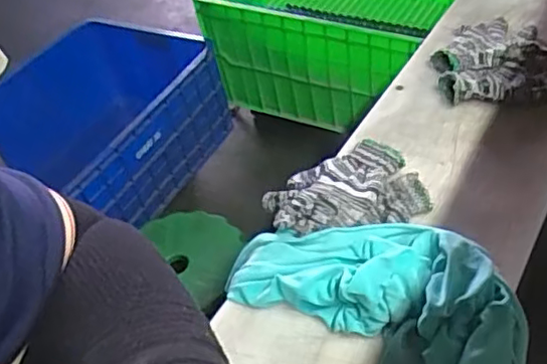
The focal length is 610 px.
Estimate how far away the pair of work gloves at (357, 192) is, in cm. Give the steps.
Opposite edges: (262, 204), (424, 184)
Real span ≈ 22.0 cm
Apparent span = √((424 - 262)² + (204 - 184)²) = 163 px
Depth = focal length × real span / apparent span = 610 × 22.0 / 163 = 82.3 cm
